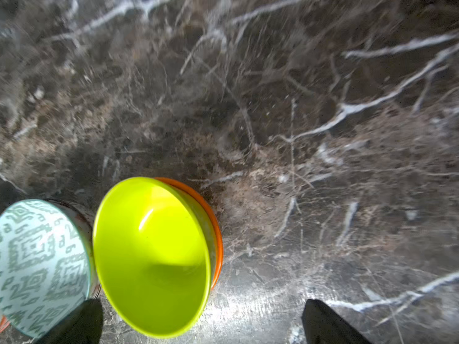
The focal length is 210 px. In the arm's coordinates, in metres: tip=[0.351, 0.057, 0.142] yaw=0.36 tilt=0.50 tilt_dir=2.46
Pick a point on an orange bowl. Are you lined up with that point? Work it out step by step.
Orange bowl: at (218, 248)
Going straight down, the gripper lands at: (233, 235)
Gap right in the picture ≈ -0.007 m
Gap up in the picture ≈ 0.002 m
Picture right, in the arm's axes = (cos(yaw), sin(yaw)) = (cos(0.36), sin(0.36)) = (0.936, 0.352)
Picture up, in the arm's axes = (-sin(yaw), cos(yaw)) = (-0.352, 0.936)
Move = gap right × picture right + gap up × picture up = -0.007 × (0.936, 0.352) + 0.002 × (-0.352, 0.936) = (-0.007, -0.001) m
Target = tip + move = (0.351, 0.057) + (-0.007, -0.001) = (0.344, 0.056) m
Length of the move = √((-0.007)² + (-0.001)²) = 0.007 m
Lined up (within 0.02 m)? 0.007 < 0.02, so yes
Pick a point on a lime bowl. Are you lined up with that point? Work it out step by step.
Lime bowl: at (153, 255)
Going straight down, the gripper lands at: (233, 235)
Gap right in the picture ≈ -0.078 m
Gap up in the picture ≈ -0.017 m
Picture right, in the arm's axes = (cos(yaw), sin(yaw)) = (cos(0.36), sin(0.36)) = (0.936, 0.352)
Picture up, in the arm's axes = (-sin(yaw), cos(yaw)) = (-0.352, 0.936)
Move = gap right × picture right + gap up × picture up = -0.078 × (0.936, 0.352) + (-0.017) × (-0.352, 0.936) = (-0.067, -0.043) m
Target = tip + move = (0.351, 0.057) + (-0.067, -0.043) = (0.284, 0.014) m
Length of the move = √((-0.067)² + (-0.043)²) = 0.080 m
Lined up (within 0.02 m)? 0.080 ≥ 0.02, so no
